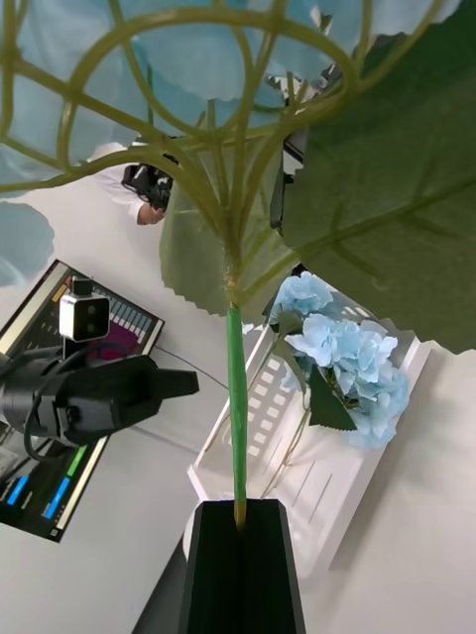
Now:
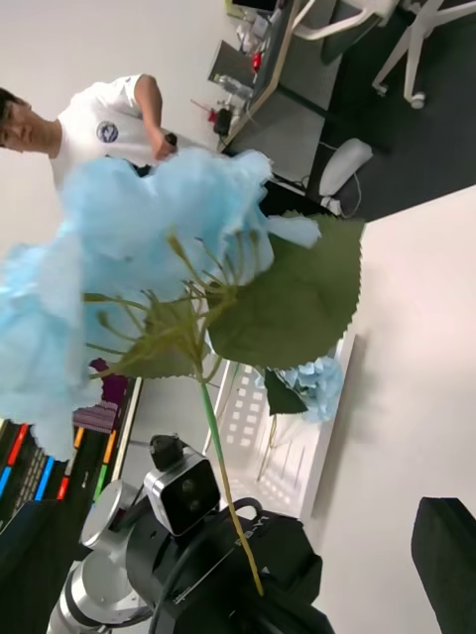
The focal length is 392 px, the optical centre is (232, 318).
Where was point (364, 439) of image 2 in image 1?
[424, 483]
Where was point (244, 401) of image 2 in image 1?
[262, 402]
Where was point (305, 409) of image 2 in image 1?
[353, 427]
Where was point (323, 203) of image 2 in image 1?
hidden
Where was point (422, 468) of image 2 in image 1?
out of view
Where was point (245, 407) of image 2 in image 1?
[262, 409]
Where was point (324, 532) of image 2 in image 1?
[343, 592]
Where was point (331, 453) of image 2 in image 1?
[370, 490]
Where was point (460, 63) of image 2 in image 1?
out of view
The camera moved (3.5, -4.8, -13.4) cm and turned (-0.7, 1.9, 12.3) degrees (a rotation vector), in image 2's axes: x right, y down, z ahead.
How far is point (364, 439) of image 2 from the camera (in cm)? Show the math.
Match in image 1: (424, 483)
Lens distortion: small
With the camera's turn undone = (424, 483) rotated by (0.7, -1.9, -12.3) degrees = (437, 432)
Shift in x = 437 − 364 = 73 px
Pixels from centre = 437 − 232 = 205 px
Depth = (focal length × move right − pixels from centre × move ahead) ÷ shift = (392 × 3.5 − 205 × (-13.4)) ÷ 73 = (1372 − (-2747)) ÷ 73 = 4119 ÷ 73 = 56.4 cm
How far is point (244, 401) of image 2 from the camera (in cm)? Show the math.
Match in image 1: (262, 402)
Lens distortion: small
With the camera's turn undone = (262, 402) rotated by (0.7, -1.9, -12.3) degrees = (266, 390)
Shift in x = 266 − 244 = 22 px
Pixels from centre = 266 − 232 = 34 px
Depth = (focal length × move right − pixels from centre × move ahead) ÷ shift = (392 × 3.5 − 34 × (-13.4)) ÷ 22 = (1372 − (-455.6)) ÷ 22 = 1827.6 ÷ 22 = 83.1 cm
